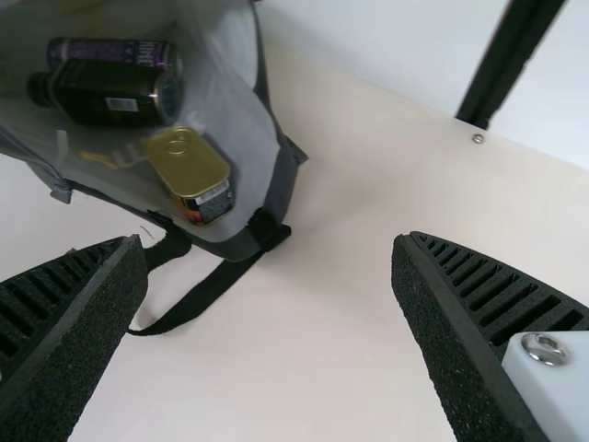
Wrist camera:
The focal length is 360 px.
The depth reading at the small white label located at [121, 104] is 390 millimeters.
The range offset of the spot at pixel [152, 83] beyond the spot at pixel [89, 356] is 300 millimeters.
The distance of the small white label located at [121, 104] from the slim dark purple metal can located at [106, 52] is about 70 millimeters.
